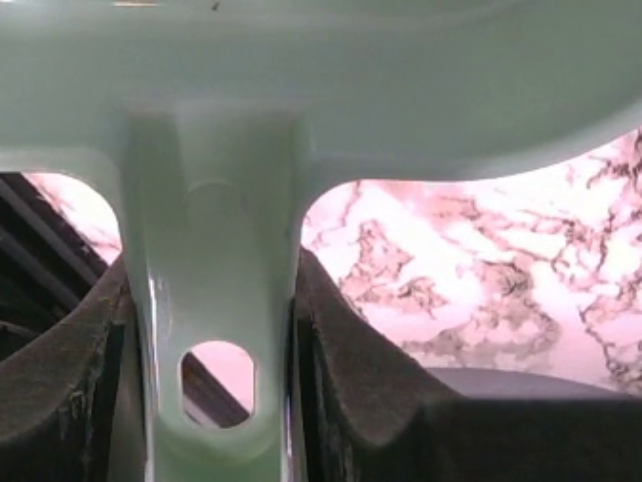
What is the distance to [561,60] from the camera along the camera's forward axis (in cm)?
10.7

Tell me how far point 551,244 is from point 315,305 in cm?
15.0

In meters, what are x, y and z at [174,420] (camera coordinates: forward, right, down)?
(0.130, -0.025, 0.031)

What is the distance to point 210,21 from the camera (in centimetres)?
11.6

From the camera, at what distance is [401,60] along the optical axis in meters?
0.115

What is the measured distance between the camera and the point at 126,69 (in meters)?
0.108

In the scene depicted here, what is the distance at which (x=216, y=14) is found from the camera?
11.6 cm

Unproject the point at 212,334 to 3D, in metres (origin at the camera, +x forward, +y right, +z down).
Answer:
(0.118, -0.017, 0.015)

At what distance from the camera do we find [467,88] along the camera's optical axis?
110 millimetres

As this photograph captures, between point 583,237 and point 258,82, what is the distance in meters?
0.160

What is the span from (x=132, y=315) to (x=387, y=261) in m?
0.167

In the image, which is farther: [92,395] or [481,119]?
[481,119]

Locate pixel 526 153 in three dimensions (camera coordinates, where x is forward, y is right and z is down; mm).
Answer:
(102, 27, -12)

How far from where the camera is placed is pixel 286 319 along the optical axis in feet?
0.391

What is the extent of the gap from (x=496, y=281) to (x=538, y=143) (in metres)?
0.175

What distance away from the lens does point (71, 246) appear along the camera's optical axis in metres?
0.297

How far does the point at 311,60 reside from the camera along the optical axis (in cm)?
11.4

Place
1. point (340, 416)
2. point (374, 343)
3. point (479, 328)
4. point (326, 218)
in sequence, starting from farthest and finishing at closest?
point (479, 328) → point (326, 218) → point (374, 343) → point (340, 416)

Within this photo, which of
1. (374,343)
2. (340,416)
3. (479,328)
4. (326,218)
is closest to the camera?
(340,416)

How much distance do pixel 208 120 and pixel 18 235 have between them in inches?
9.07

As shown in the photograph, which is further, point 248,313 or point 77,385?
point 248,313

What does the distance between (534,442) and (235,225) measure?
3.03 inches

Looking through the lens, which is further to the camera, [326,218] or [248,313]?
[326,218]
